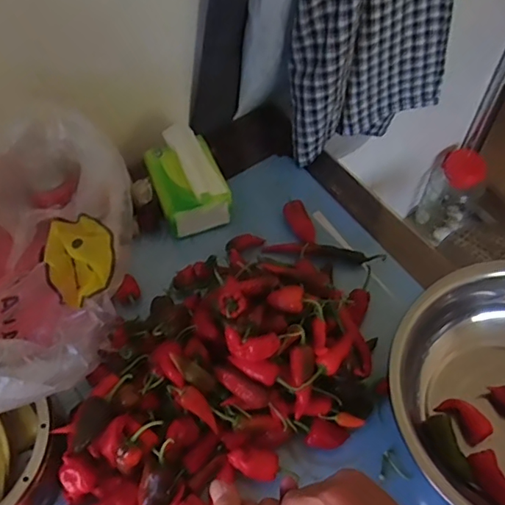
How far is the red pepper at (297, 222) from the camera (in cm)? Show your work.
Edge pixels: (288, 202), (310, 244)
Real span ≈ 7.4 cm
Span in pixels = √((310 - 288)² + (244 - 202)²) = 47 px
Focal length ≈ 530 px
Depth = focal length · real span / span in pixels = 530 · 7.4 / 47 = 83.4 cm
